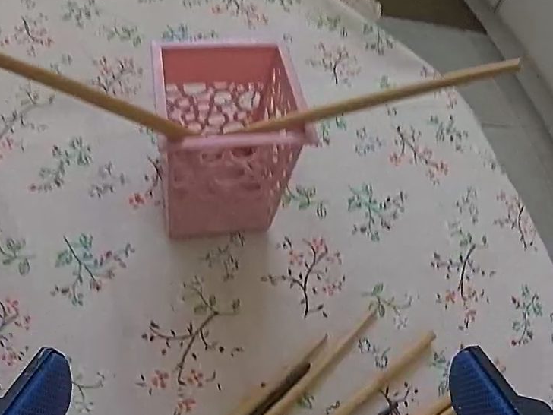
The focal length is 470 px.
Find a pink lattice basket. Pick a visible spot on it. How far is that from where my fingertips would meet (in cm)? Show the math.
Where the fingertips would meet: pixel (262, 346), depth: about 13.1 cm
Pink lattice basket: pixel (222, 182), depth: about 24.9 cm
Forward = object depth - fingertip depth = 24.9 - 13.1 = 11.8 cm
Right of the fingertips: about -2.1 cm
Down from the fingertips: about -5.7 cm
Straight-line distance = sqrt(forward^2 + right^2 + down^2) = sqrt(11.8^2 + (-2.1)^2 + (-5.7)^2) = 13.3 cm
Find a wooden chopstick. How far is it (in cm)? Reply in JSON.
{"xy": [294, 119], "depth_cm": 21.8}
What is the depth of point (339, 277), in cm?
30.2
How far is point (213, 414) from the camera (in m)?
0.245
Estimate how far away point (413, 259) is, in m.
0.319
